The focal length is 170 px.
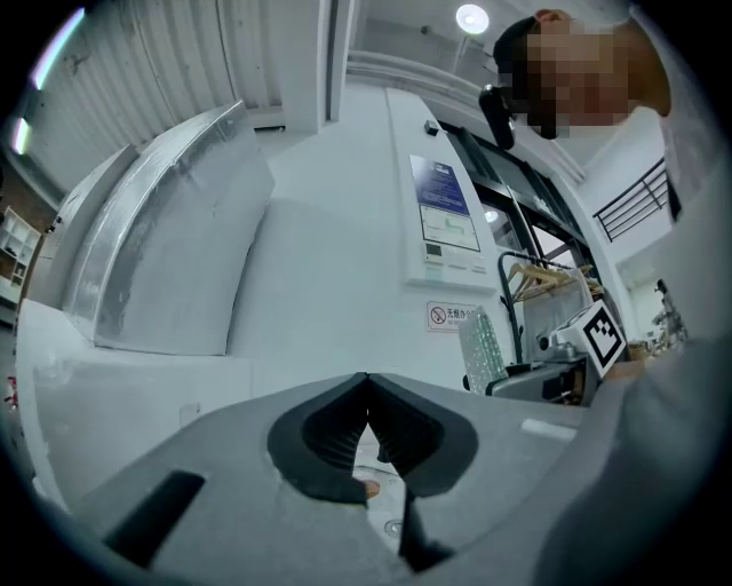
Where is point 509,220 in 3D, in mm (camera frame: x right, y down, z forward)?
(1567, -765, 1503)

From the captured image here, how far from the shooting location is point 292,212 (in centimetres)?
66.5

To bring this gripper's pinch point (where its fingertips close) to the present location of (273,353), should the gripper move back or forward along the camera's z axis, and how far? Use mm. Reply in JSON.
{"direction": "forward", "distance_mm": 374}

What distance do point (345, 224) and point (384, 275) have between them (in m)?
0.267

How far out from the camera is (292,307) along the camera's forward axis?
0.543 meters

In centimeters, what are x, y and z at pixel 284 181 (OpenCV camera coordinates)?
(-40.4, -53.3, 72.0)

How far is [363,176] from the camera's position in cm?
80.2

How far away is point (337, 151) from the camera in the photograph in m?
0.856

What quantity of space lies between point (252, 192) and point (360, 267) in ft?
1.524

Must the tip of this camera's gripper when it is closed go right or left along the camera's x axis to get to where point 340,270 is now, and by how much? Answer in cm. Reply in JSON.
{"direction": "left", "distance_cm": 10.3}

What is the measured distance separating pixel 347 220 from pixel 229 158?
1.552 ft

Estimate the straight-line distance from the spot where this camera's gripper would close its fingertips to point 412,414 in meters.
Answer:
0.048

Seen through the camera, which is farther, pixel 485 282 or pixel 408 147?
pixel 408 147

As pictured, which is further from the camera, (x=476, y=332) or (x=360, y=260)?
(x=360, y=260)

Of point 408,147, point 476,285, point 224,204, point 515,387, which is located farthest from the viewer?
point 408,147

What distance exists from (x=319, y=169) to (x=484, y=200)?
170.2 centimetres

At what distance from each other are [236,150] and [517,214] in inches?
89.54

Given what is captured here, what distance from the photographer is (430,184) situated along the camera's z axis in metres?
0.818

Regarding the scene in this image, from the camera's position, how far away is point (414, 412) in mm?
63

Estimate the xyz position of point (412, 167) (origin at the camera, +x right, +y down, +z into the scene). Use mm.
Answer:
(262, -703, 856)

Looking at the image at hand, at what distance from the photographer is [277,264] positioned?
581 millimetres

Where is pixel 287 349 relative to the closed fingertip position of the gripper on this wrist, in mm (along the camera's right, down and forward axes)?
(-254, 133, 386)

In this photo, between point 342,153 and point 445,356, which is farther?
point 342,153

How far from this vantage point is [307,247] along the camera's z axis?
2.041 ft

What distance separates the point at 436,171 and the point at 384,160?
0.317 meters

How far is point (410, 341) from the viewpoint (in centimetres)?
57.0

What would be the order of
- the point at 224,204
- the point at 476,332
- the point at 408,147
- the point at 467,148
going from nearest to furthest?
the point at 476,332, the point at 224,204, the point at 408,147, the point at 467,148
